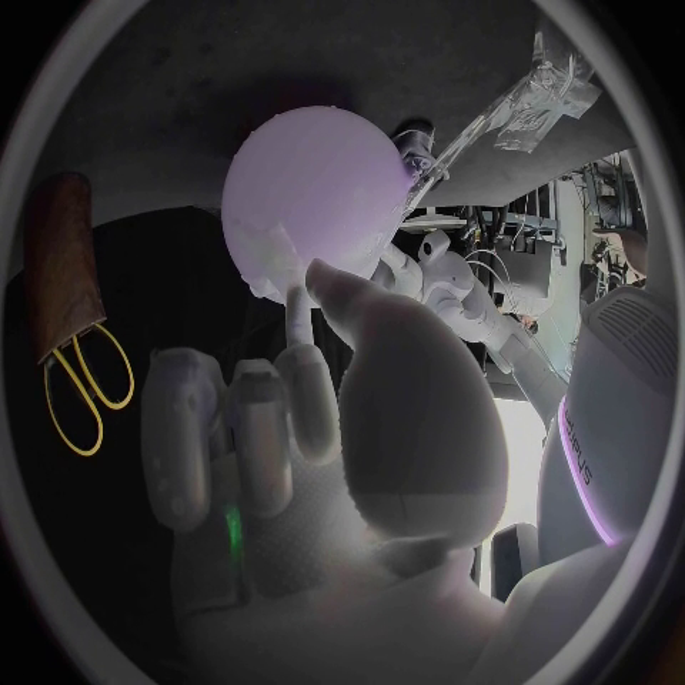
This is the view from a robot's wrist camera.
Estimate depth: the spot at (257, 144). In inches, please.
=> 4.1 inches
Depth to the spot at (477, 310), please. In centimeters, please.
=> 32.4 centimeters
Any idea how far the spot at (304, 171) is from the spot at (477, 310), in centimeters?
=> 37.4 centimeters
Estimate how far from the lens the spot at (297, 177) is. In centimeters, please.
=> 10.6 centimeters
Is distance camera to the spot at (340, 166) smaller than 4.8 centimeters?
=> no
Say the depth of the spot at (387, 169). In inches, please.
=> 4.4 inches
